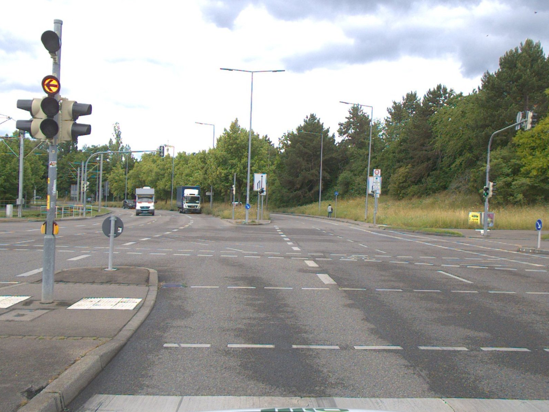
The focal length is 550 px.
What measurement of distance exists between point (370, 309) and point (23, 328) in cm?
464

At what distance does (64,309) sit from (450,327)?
5.13 metres

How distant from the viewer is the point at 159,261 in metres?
14.0

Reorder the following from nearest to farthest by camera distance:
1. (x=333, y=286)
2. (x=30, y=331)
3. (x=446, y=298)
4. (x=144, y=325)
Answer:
(x=30, y=331) < (x=144, y=325) < (x=446, y=298) < (x=333, y=286)

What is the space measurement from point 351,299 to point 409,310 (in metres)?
1.19

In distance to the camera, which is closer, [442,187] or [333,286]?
[333,286]

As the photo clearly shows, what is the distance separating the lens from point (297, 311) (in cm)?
788

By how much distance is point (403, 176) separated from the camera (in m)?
71.7

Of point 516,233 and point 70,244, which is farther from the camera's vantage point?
point 516,233

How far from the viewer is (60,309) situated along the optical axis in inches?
303

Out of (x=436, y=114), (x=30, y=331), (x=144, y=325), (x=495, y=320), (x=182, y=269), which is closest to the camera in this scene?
(x=30, y=331)

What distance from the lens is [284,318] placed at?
7561mm

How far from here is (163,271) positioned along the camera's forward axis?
39.5 ft

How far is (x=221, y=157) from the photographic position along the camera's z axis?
200ft

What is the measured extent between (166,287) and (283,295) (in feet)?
7.25

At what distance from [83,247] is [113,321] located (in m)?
12.0

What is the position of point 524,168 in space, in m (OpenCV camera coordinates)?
(21.73, -3.14, 48.17)

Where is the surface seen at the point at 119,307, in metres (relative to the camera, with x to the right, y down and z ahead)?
(-2.18, 1.37, 7.82)

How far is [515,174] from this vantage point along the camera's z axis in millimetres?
50714

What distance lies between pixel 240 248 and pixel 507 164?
37.3 m

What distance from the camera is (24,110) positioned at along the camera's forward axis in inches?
305

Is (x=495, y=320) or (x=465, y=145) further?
(x=465, y=145)

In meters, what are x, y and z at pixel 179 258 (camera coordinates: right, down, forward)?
(-2.60, 1.37, 15.15)
